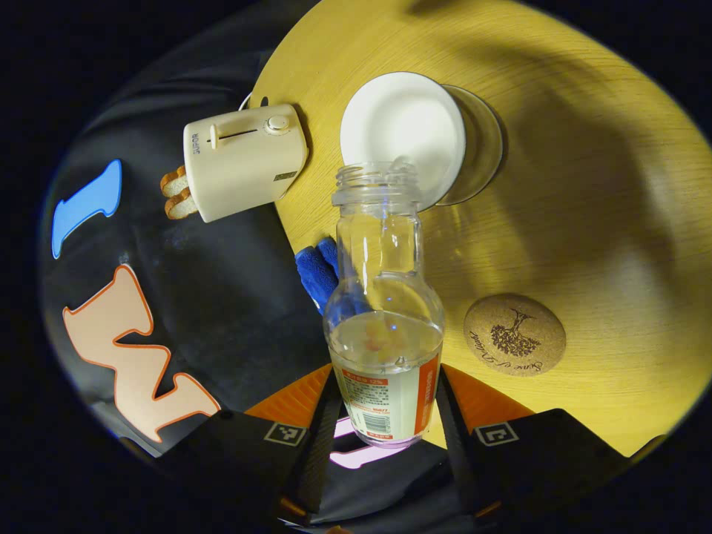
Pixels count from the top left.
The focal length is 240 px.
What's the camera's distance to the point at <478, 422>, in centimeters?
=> That's 6.6 cm.
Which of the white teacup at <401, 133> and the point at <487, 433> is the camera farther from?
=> I think the white teacup at <401, 133>.
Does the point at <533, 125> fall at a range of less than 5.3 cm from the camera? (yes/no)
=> no
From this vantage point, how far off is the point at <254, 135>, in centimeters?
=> Depth: 21.7 cm.
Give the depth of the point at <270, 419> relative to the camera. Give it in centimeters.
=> Looks like 7.7 cm.
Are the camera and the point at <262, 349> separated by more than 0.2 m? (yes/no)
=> yes
